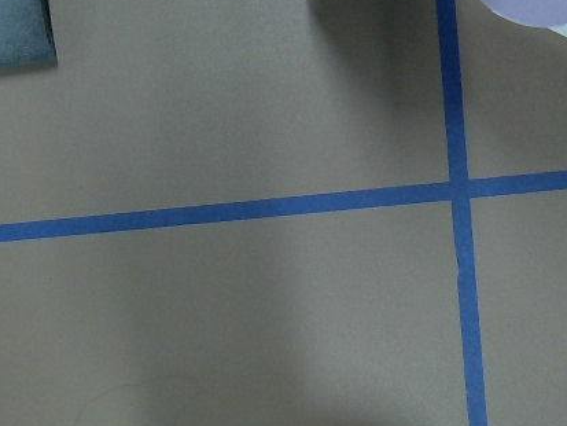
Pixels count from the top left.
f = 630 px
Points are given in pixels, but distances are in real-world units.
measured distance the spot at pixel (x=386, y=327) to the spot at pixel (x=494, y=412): 7.4 cm.
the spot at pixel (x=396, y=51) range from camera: 34.6 cm.
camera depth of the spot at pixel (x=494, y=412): 34.0 cm.
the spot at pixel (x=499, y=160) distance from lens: 34.0 cm.
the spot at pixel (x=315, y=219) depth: 35.0 cm.
